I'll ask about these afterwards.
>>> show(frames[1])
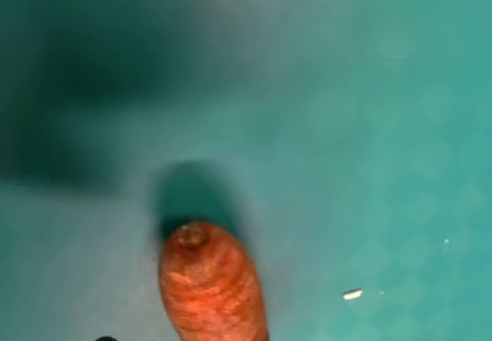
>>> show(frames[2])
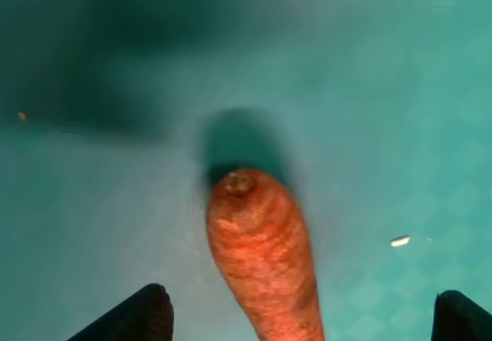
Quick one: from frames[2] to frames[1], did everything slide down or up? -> Down
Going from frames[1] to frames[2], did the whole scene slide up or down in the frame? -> Up
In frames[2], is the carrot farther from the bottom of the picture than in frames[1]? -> Yes
